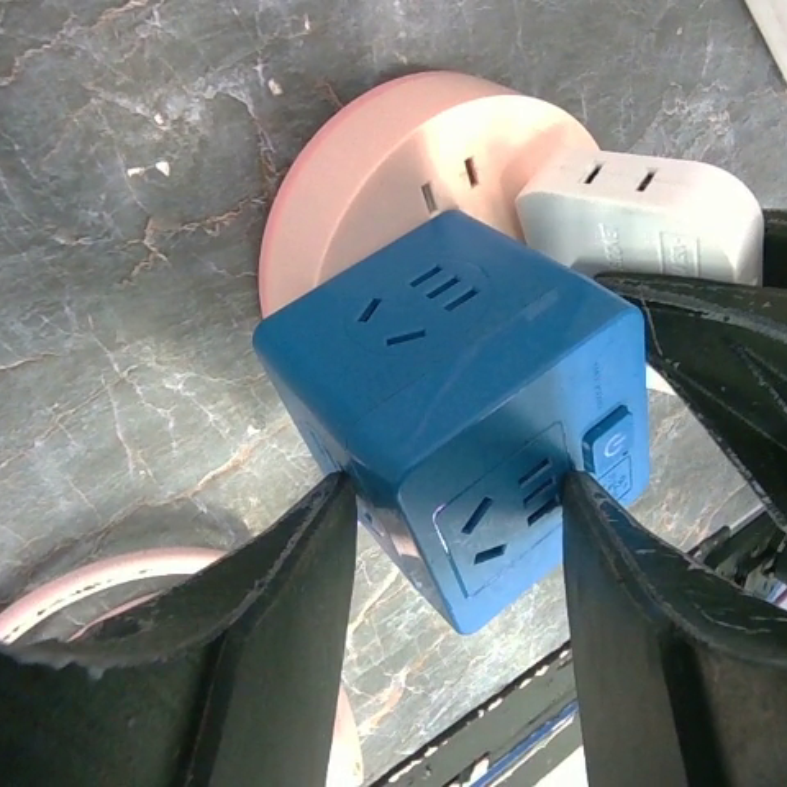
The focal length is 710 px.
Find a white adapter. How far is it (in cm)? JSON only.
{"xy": [643, 213], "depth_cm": 14.7}
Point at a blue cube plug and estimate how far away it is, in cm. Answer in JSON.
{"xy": [454, 361], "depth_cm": 13.0}
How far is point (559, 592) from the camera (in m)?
0.36
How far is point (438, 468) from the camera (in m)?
0.12
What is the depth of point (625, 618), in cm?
8.3
